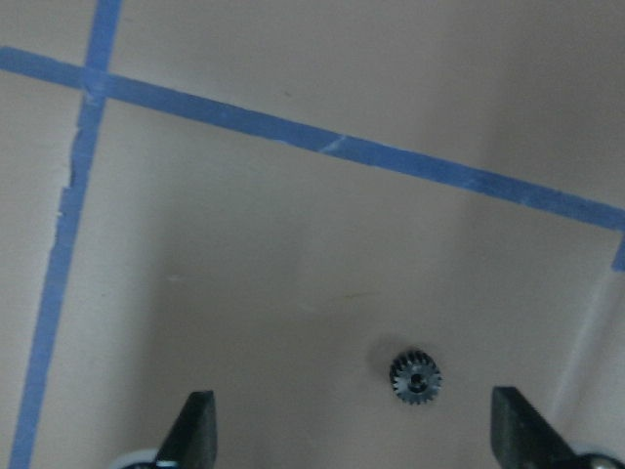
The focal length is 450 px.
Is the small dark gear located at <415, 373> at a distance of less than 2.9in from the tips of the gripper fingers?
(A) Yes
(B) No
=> A
